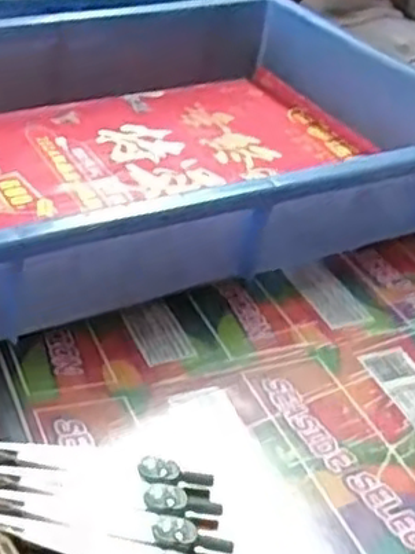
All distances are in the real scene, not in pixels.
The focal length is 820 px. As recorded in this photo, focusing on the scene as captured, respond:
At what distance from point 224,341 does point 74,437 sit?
0.115 metres

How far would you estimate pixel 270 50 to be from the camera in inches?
29.06

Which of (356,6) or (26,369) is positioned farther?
(356,6)

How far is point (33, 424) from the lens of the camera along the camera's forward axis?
0.392 meters

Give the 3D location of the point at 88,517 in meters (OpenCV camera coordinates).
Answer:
(-0.051, 0.102, 0.347)

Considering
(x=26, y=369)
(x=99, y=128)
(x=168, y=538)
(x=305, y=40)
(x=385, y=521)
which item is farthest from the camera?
(x=305, y=40)

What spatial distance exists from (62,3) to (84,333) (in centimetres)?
33.9

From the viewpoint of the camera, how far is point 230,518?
14.26 inches

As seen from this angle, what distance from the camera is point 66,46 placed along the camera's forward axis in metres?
0.638

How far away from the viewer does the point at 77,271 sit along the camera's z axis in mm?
407

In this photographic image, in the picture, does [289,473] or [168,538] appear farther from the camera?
[289,473]

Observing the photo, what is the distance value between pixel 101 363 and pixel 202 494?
0.322 feet

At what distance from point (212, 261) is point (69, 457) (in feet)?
0.483

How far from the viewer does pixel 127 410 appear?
0.409m

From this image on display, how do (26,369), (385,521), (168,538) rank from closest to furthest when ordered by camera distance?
(168,538) < (385,521) < (26,369)

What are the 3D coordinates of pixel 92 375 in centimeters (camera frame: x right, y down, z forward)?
(-6.0, 5.1, 42.5)

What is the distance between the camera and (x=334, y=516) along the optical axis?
377 millimetres

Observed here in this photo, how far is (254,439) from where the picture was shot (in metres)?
0.408

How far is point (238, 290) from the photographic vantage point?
0.500 meters

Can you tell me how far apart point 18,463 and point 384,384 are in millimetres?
202

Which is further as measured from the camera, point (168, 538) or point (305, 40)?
point (305, 40)

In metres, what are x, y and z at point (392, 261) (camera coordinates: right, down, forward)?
(0.119, -0.011, 0.552)

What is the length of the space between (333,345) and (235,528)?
5.76 inches
